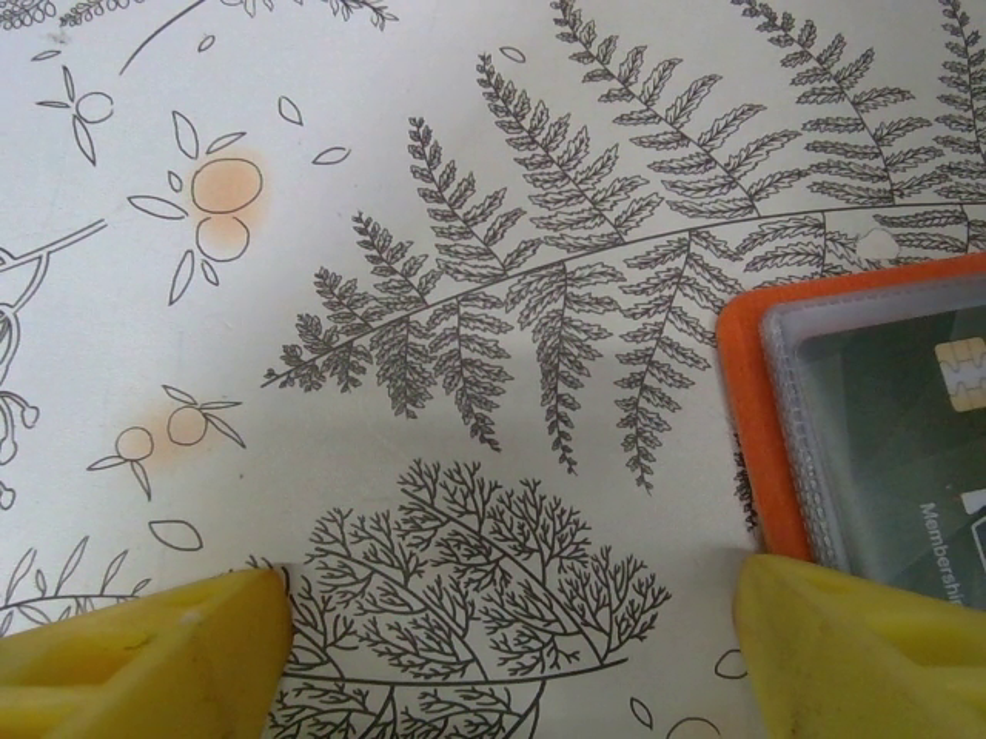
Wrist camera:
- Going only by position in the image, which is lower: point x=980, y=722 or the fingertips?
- point x=980, y=722
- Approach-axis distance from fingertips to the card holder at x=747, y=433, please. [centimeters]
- 1.3 cm
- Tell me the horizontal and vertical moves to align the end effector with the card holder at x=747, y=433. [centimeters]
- right by 3.9 cm, up by 2.0 cm
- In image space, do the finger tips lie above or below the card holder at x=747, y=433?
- below
